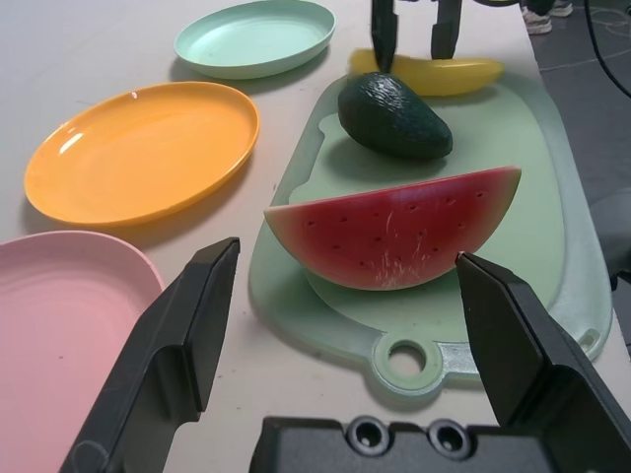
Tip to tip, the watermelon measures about 9.9 cm.
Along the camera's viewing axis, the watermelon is 18.1 cm out.
